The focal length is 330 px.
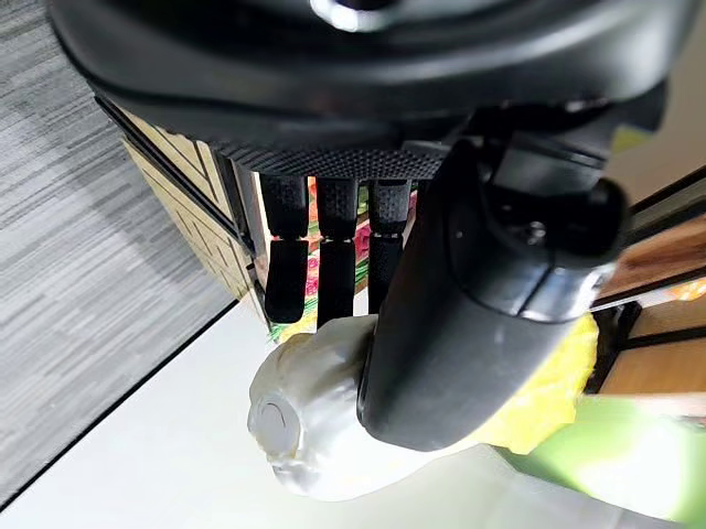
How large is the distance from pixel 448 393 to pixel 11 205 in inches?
47.94

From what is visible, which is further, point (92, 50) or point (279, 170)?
point (279, 170)

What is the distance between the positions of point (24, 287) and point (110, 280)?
299 millimetres

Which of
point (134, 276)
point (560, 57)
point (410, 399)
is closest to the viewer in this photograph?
point (560, 57)

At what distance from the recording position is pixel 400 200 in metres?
0.142

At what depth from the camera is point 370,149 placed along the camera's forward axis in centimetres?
8.0

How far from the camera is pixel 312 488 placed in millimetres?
100

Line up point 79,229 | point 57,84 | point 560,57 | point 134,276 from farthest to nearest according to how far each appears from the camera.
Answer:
point 134,276, point 79,229, point 57,84, point 560,57

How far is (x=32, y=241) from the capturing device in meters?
0.939

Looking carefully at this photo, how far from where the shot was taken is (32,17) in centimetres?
62.1

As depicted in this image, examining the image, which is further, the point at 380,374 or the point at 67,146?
the point at 67,146

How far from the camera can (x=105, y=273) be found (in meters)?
1.263

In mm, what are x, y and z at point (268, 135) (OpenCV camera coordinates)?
(-20, -28, 66)

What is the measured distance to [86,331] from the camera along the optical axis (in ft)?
4.639

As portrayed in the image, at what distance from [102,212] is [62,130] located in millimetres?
304

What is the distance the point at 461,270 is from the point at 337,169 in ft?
0.201

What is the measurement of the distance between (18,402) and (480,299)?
203.1cm

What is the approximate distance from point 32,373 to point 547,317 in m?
1.894

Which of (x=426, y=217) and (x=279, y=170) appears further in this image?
(x=279, y=170)

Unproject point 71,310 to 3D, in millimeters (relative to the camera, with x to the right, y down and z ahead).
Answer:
(-1127, 127, 1250)

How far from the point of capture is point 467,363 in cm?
7.2

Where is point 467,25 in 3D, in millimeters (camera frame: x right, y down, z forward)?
(14, -36, 48)

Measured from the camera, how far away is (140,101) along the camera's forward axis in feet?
0.207
